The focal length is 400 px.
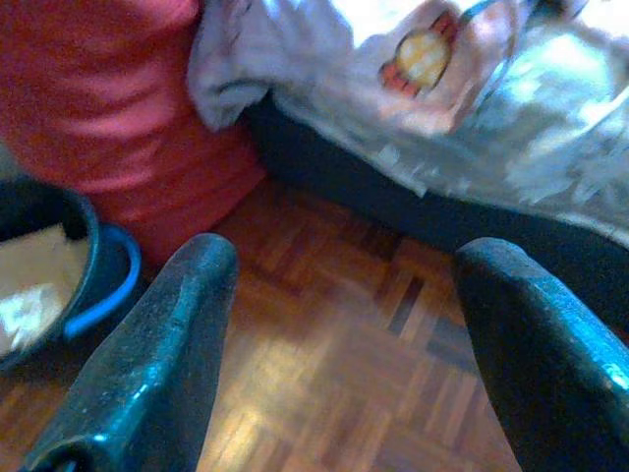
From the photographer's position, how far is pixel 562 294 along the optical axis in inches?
2.80

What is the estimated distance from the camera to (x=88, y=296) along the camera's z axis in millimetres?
530

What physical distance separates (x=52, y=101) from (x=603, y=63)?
647 mm

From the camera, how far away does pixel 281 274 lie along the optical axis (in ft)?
2.752

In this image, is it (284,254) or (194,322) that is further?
(284,254)

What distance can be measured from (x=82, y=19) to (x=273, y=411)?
2.088ft

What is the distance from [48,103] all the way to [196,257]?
532 mm

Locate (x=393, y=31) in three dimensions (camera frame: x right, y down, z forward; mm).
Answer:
(90, -253, 494)

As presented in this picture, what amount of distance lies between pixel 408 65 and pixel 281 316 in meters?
0.511

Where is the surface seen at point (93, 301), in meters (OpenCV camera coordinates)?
(-0.308, 0.087, 0.544)

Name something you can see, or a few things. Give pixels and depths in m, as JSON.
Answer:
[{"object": "dark blue-rimmed bin", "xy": [58, 285], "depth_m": 0.633}]

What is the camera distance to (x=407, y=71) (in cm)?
50.1

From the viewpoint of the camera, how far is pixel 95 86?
20.08 inches

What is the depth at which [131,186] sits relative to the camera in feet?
2.138

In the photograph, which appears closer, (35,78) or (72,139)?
(35,78)

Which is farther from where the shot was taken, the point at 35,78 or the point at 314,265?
the point at 314,265

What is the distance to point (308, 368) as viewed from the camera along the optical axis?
74.3 centimetres

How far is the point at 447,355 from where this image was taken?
0.736 meters
